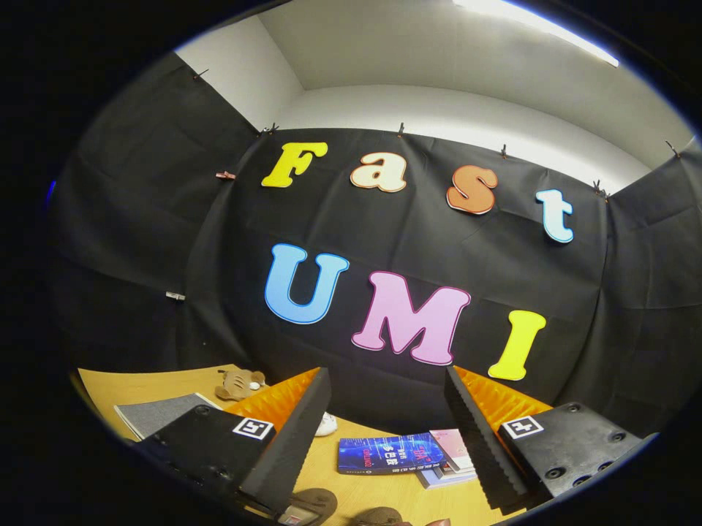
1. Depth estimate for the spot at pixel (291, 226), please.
It's about 1.006 metres away.
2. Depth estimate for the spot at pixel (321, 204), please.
It's about 0.995 metres away.
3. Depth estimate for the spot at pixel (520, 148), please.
It's about 0.867 metres away.
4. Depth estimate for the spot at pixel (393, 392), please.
It's about 0.713 metres away.
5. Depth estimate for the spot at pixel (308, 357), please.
It's about 0.824 metres away.
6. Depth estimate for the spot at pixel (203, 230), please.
It's about 1.115 metres away.
